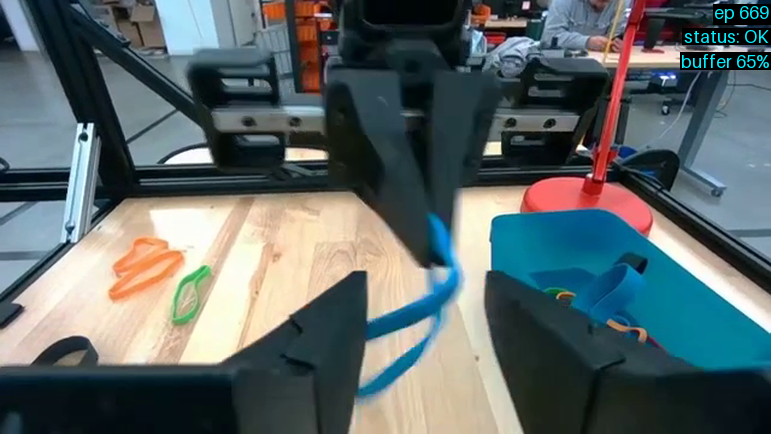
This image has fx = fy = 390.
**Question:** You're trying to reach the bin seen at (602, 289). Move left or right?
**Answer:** right

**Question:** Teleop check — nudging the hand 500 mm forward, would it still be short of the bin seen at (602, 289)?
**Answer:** no

